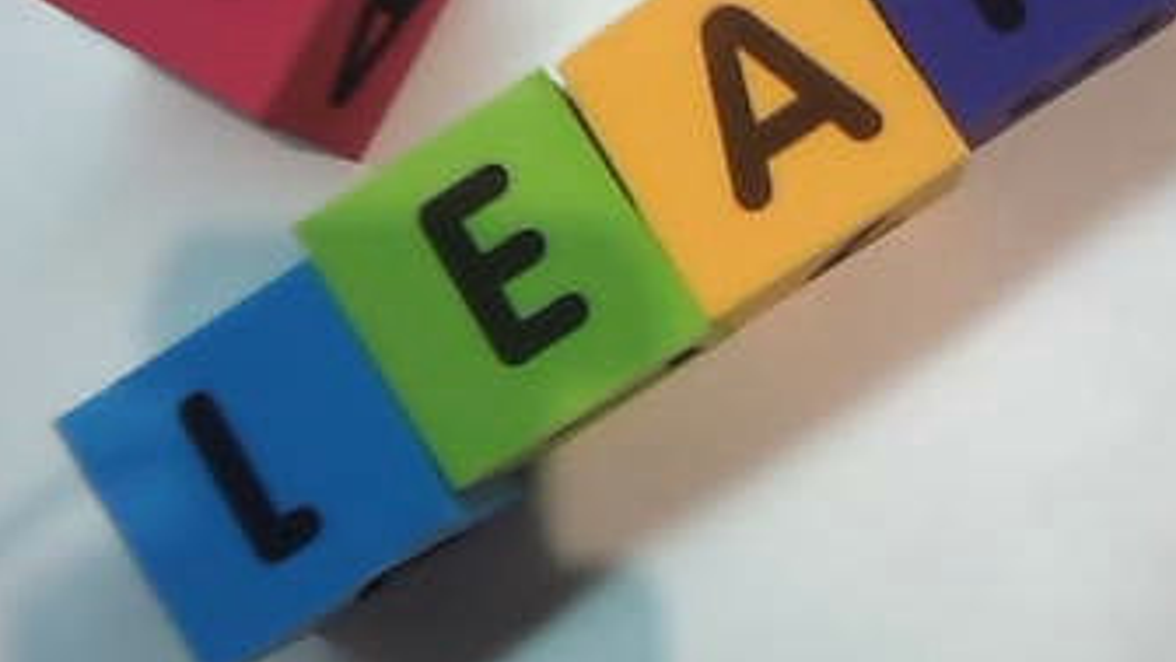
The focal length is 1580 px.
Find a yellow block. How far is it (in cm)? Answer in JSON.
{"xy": [761, 110], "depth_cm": 25.2}
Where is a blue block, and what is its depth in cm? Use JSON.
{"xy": [253, 460], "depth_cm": 25.8}
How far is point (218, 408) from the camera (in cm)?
25.9
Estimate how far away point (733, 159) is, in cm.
25.2
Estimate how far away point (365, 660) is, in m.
0.308
